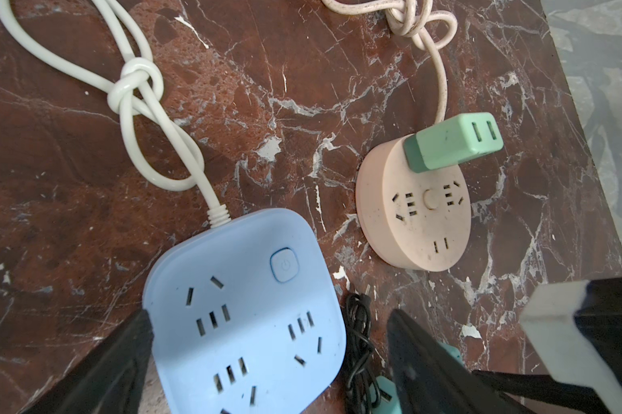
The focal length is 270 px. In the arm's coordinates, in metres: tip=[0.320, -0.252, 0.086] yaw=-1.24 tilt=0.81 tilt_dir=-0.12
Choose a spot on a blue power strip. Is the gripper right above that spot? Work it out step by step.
Blue power strip: at (245, 308)
Going straight down, the gripper lands at: (229, 303)
Offset right in the image: about 0.009 m
Offset up in the image: about -0.003 m
Image right, in the arm's axes = (cos(yaw), sin(yaw)) = (cos(-1.24), sin(-1.24)) = (0.325, -0.946)
Image up, in the arm's axes = (-sin(yaw), cos(yaw)) = (0.946, 0.325)
Move = offset right * image right + offset up * image up = 0.009 * (0.325, -0.946) + (-0.003) * (0.946, 0.325) = (0.000, -0.009) m
New position = tip + move = (0.320, -0.252) + (0.000, -0.009) = (0.320, -0.261) m
Length of the move = sqrt(0.000^2 + (-0.009)^2) = 0.009 m
Lined up (within 0.02 m)? 0.009 < 0.02, so yes
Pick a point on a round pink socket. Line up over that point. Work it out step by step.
Round pink socket: at (417, 215)
Going straight down, the gripper lands at: (229, 303)
Offset right in the image: about 0.142 m
Offset up in the image: about 0.044 m
Image right, in the arm's axes = (cos(yaw), sin(yaw)) = (cos(-1.24), sin(-1.24)) = (0.325, -0.946)
Image up, in the arm's axes = (-sin(yaw), cos(yaw)) = (0.946, 0.325)
Move = offset right * image right + offset up * image up = 0.142 * (0.325, -0.946) + 0.044 * (0.946, 0.325) = (0.088, -0.120) m
New position = tip + move = (0.320, -0.252) + (0.088, -0.120) = (0.408, -0.372) m
Length of the move = sqrt(0.088^2 + (-0.120)^2) = 0.149 m
Lined up before the move (within 0.02 m)? 0.149 >= 0.02, so no
